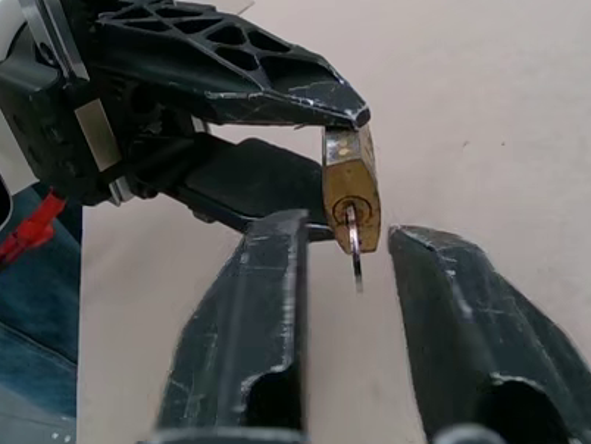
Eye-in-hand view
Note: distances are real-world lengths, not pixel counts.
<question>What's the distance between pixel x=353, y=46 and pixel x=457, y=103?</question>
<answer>about 3.9 inches</answer>
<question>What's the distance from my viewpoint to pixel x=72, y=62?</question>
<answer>about 5.6 inches</answer>
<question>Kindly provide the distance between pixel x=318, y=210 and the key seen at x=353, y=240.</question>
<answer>about 1.1 inches</answer>
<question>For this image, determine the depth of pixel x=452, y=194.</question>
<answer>about 9.7 inches</answer>
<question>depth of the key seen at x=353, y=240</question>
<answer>about 4.6 inches</answer>
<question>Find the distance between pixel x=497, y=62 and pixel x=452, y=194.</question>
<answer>about 3.3 inches</answer>
